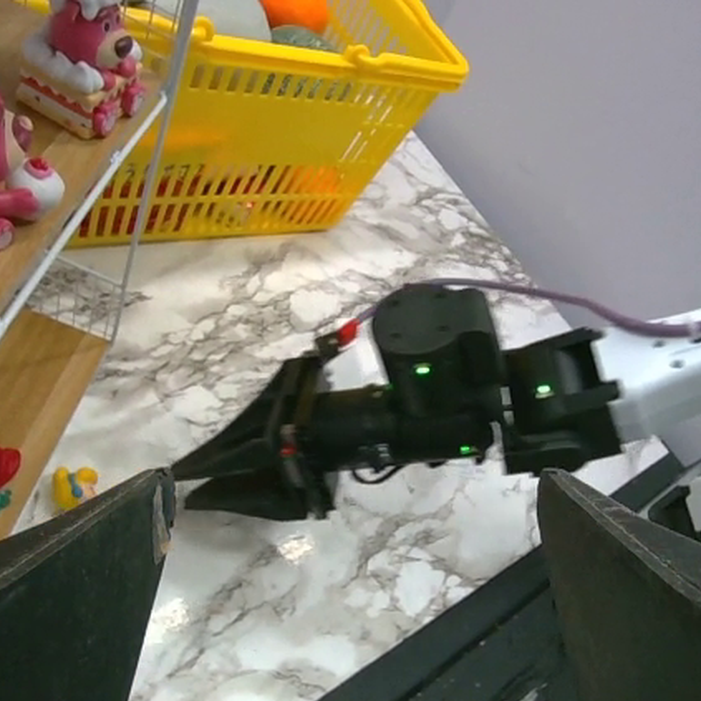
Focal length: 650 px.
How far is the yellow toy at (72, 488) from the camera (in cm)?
44.9
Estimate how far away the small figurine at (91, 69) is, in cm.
28.2
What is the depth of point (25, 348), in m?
0.497
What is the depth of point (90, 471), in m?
0.455
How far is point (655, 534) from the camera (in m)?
0.101
